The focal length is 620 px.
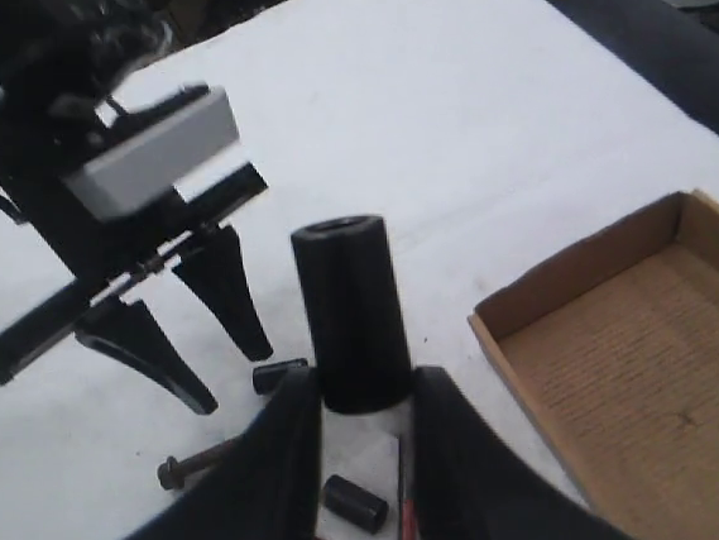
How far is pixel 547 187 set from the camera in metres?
0.439

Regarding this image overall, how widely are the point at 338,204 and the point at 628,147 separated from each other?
0.218 metres

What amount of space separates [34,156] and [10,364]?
0.088 m

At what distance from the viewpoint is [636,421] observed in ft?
1.080

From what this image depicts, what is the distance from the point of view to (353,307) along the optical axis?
0.367 ft

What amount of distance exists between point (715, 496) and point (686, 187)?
0.653 feet

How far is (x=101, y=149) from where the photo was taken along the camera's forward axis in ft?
0.741

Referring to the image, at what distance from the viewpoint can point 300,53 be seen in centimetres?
63.7

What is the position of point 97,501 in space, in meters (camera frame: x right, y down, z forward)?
(-0.160, 0.141, 0.393)

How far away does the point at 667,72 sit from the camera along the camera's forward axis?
473 millimetres

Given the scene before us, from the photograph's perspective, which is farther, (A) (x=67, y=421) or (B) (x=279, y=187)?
(B) (x=279, y=187)

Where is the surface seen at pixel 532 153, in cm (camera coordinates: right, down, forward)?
(13.1, -8.8, 46.3)

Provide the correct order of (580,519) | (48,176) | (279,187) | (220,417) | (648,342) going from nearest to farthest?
(580,519)
(48,176)
(648,342)
(220,417)
(279,187)

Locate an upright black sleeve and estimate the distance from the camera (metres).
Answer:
[348,311], 0.112 metres

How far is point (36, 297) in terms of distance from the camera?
1.713 ft

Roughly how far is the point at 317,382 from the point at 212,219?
0.747ft

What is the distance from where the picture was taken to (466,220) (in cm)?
44.2

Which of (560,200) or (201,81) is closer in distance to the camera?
(560,200)
